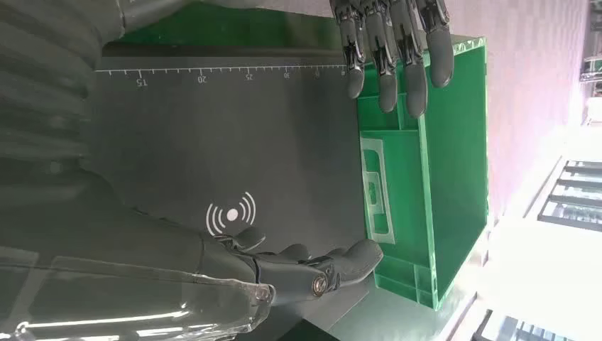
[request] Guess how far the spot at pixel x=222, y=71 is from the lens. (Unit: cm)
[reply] 18.4 centimetres
